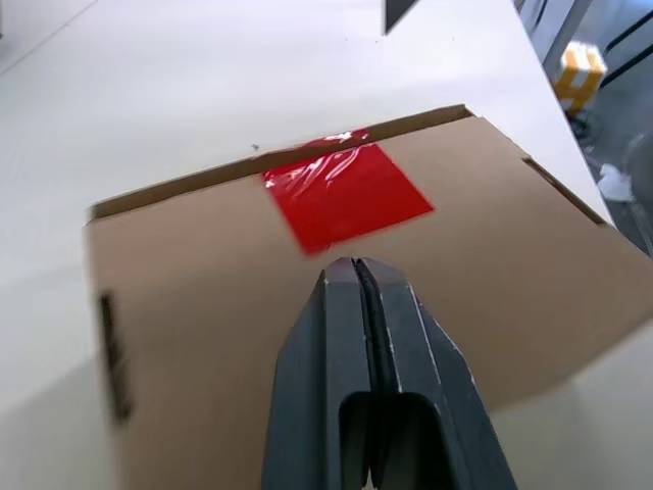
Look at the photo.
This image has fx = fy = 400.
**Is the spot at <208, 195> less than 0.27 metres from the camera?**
Yep

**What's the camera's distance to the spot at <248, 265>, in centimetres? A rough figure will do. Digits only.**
11

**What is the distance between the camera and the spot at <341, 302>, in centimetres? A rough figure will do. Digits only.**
7

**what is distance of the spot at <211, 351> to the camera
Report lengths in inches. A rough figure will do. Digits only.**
4

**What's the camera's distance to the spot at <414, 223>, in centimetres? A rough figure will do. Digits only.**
12

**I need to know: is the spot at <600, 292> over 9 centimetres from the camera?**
Yep

